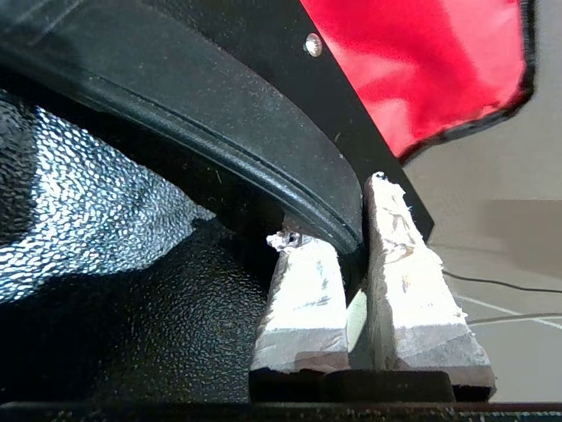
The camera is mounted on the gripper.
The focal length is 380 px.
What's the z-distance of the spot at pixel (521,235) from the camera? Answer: Roughly 45.2 centimeters
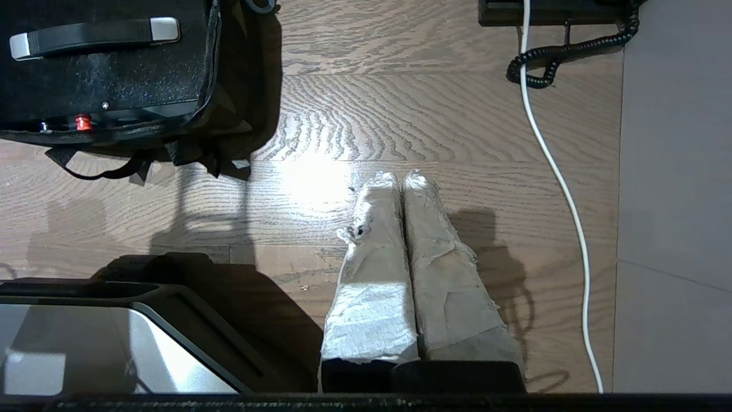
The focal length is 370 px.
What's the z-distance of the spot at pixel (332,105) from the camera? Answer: Roughly 57.8 centimeters
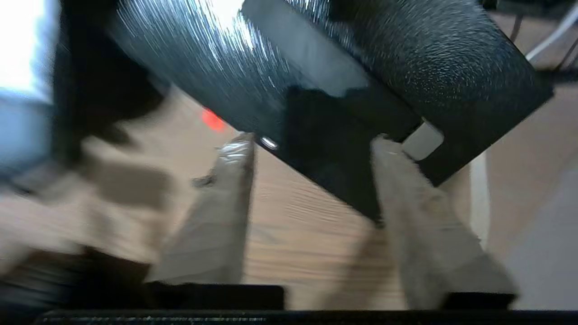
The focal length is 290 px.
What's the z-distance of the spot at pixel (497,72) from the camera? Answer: Roughly 19.0 centimeters
